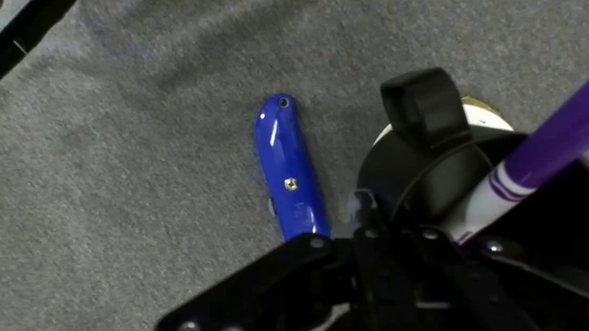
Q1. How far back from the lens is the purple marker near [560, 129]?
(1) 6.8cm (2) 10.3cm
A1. 2

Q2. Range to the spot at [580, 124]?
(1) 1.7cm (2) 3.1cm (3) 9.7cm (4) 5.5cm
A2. 3

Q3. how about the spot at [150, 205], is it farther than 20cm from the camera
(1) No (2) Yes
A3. 2

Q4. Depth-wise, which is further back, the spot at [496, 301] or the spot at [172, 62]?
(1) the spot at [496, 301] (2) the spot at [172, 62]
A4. 2

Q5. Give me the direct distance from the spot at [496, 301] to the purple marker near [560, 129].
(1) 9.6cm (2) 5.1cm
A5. 2

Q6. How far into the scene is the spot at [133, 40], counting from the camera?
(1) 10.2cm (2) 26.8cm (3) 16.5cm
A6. 2

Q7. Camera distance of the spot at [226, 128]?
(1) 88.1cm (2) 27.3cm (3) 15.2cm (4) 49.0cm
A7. 2

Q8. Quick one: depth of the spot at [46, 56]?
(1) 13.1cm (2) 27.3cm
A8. 2

